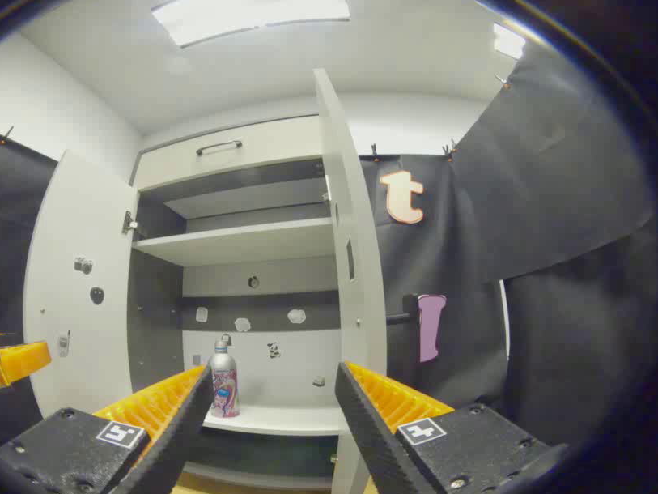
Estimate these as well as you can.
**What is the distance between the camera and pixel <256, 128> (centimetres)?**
57.1 cm

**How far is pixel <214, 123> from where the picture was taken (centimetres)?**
160.6 cm

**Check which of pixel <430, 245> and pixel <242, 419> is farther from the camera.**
Pixel <430, 245>

